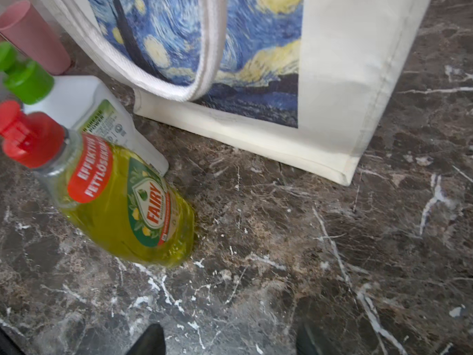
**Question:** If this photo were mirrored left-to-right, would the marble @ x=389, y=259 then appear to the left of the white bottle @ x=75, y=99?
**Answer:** yes

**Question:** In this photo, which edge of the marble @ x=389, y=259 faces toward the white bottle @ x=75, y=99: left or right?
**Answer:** left

